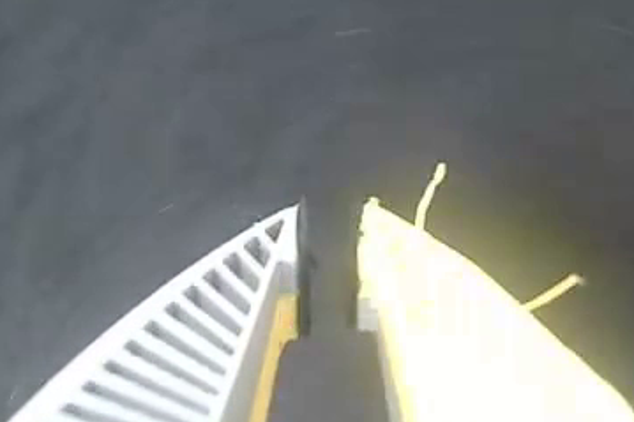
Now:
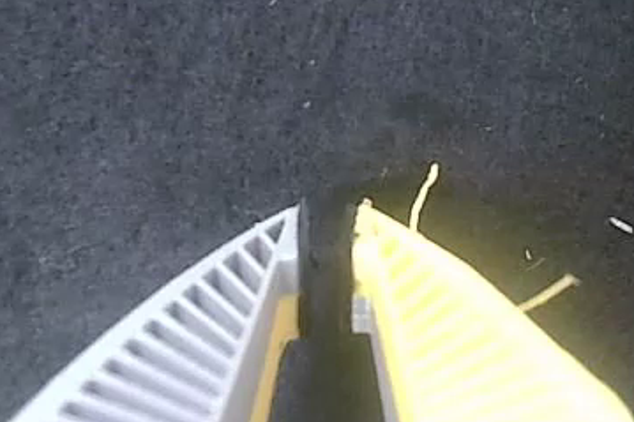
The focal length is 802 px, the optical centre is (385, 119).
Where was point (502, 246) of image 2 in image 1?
out of view
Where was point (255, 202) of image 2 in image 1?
hidden
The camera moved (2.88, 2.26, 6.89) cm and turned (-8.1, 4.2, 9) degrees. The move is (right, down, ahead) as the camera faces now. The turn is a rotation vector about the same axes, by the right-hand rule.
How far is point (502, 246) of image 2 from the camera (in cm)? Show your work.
Same point in image 1: out of view, so can't triangulate
Estimated depth: about 13.7 cm
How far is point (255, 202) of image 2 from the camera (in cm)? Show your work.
Same point in image 1: hidden, so can't triangulate
Estimated depth: about 13.6 cm
